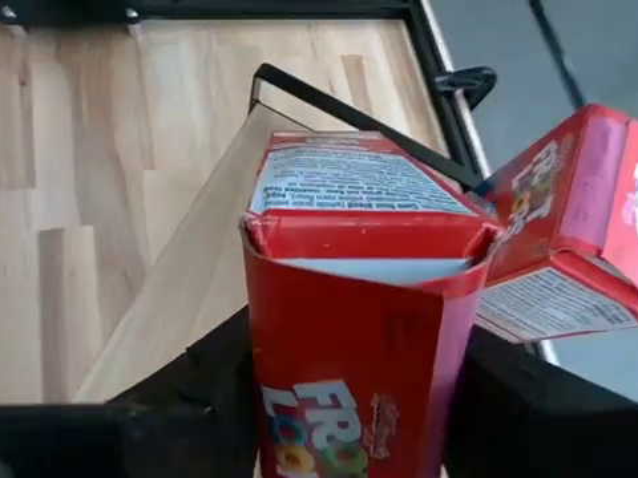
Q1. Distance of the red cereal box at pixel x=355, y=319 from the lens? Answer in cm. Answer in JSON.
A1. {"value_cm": 6.5}

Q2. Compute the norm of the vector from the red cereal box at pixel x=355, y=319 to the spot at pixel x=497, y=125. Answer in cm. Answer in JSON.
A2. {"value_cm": 189.4}

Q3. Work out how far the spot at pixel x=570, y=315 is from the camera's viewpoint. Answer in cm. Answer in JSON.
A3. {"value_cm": 15.9}

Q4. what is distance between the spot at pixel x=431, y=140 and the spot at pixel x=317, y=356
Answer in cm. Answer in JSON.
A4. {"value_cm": 45.2}

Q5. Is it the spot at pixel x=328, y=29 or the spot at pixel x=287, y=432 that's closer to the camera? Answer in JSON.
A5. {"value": "spot at pixel x=287, y=432"}

